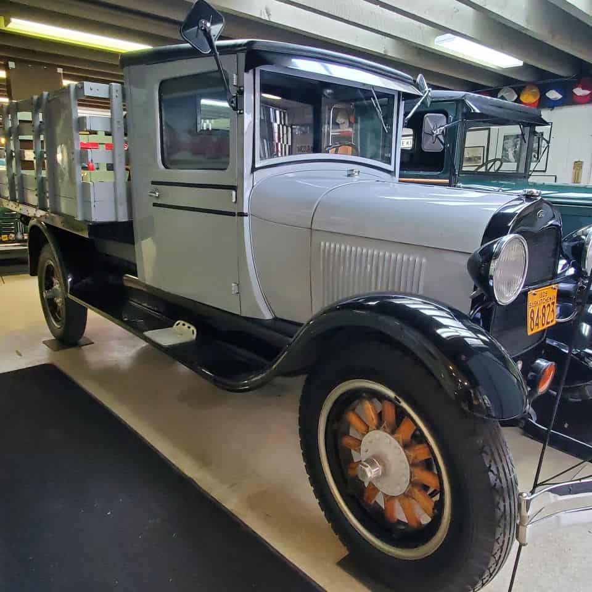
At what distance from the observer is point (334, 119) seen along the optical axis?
8.68 ft

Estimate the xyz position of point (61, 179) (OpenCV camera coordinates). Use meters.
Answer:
(-1.49, -0.75, 3.23)

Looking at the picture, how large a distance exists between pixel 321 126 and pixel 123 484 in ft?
6.49

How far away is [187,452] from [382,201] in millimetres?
1551

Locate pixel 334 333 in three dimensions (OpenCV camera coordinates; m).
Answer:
(0.14, 0.13, 1.80)

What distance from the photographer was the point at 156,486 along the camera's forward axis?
7.34ft

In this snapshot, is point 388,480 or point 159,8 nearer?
point 388,480

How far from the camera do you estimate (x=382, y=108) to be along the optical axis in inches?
112

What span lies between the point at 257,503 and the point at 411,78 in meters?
2.41

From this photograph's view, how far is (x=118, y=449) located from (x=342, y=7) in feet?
16.2

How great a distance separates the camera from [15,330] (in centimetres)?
436

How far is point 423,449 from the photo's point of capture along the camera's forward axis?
1.56 metres

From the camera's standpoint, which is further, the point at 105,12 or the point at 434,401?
the point at 105,12

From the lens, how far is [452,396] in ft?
4.52

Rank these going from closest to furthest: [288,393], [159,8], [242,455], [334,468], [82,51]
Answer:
1. [334,468]
2. [242,455]
3. [288,393]
4. [159,8]
5. [82,51]

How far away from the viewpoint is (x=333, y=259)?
2.13 metres

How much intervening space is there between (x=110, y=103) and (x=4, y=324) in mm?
2671

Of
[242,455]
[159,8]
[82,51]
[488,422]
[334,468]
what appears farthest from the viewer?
[82,51]

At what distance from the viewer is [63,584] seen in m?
1.71

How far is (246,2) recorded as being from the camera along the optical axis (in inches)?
201

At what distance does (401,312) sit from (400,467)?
1.67 feet

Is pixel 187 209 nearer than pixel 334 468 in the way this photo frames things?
No

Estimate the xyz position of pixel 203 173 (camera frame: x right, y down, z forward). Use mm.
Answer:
(-445, -590, 2441)
